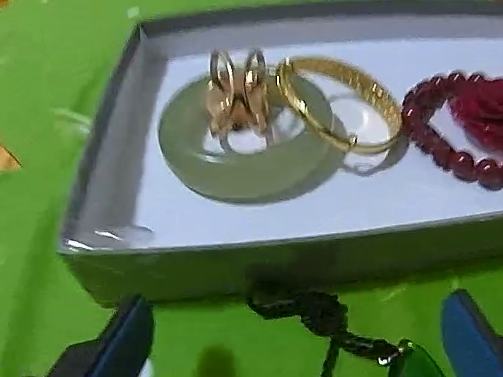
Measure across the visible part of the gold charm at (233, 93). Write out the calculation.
True span ≈ 2.9 cm
Edges: (206, 94), (268, 92)
Apparent span = √((268 - 206)² + (94 - 92)²) = 62 px
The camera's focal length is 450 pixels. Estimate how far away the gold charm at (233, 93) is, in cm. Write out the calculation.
Depth = focal length × true span / apparent span = 450 × 2.9 / 62 = 21.0 cm
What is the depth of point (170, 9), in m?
0.33
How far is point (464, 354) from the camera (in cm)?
9.4
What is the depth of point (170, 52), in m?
0.26
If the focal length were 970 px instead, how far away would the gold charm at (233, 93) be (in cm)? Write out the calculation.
Depth = focal length × true span / apparent span = 970 × 2.9 / 62 = 45.4 cm
